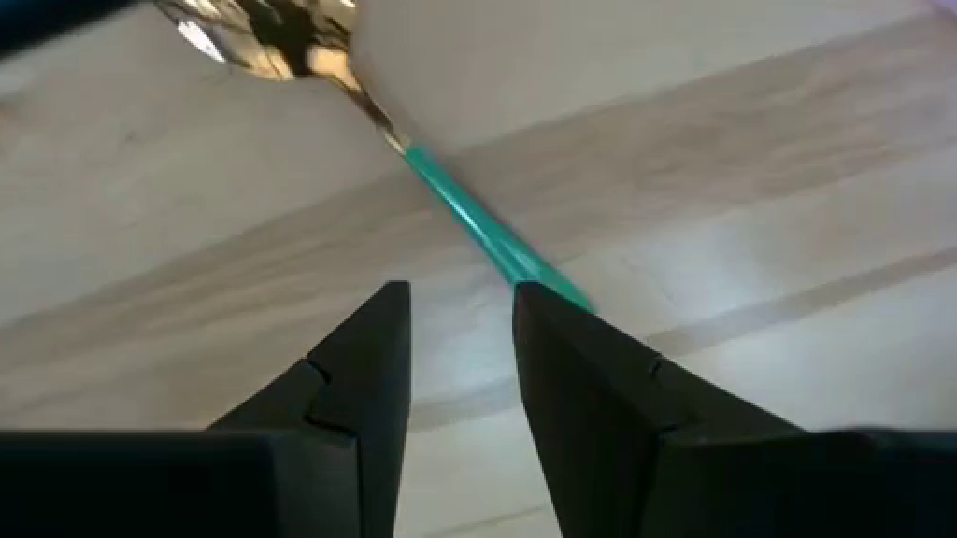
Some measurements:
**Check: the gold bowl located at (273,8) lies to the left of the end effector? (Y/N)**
Y.

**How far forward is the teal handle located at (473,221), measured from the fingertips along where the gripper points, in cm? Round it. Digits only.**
6

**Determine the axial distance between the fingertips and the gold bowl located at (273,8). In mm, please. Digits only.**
40

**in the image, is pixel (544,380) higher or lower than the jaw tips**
Lower.

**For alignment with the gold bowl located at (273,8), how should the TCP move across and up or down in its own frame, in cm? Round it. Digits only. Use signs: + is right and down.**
-4, -5

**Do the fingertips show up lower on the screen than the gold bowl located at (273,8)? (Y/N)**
Y.

